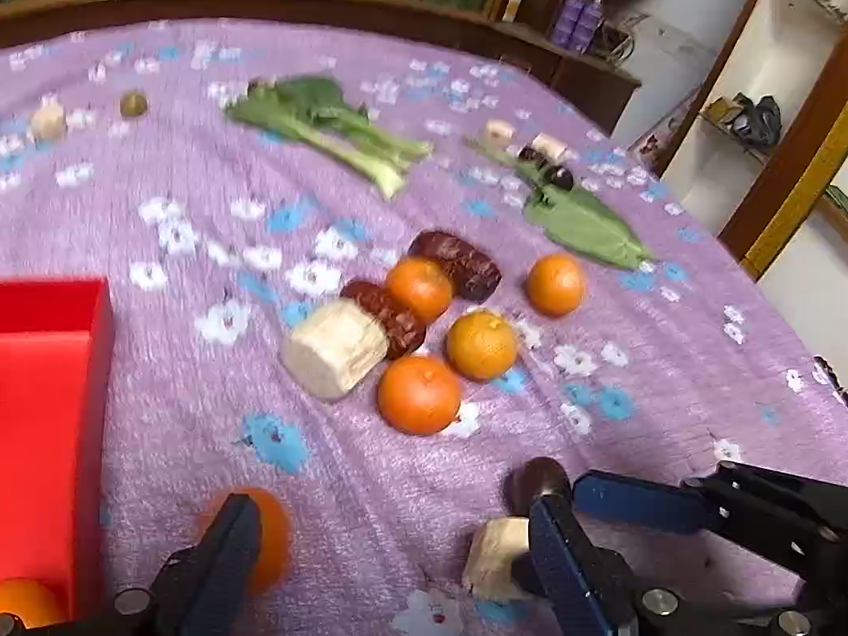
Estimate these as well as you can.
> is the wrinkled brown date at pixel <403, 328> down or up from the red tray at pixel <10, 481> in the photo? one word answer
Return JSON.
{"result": "up"}
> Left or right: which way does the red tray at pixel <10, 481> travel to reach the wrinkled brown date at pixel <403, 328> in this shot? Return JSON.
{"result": "right"}
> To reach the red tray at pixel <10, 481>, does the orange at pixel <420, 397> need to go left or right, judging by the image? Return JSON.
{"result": "left"}
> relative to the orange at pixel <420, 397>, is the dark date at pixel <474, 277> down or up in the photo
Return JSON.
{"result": "up"}
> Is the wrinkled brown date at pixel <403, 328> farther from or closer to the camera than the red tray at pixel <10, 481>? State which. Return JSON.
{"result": "farther"}
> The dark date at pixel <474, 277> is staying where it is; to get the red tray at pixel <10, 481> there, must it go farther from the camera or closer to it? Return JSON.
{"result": "farther"}
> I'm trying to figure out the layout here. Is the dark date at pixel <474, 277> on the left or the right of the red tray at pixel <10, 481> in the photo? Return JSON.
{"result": "right"}
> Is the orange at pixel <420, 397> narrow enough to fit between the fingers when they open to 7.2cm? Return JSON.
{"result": true}
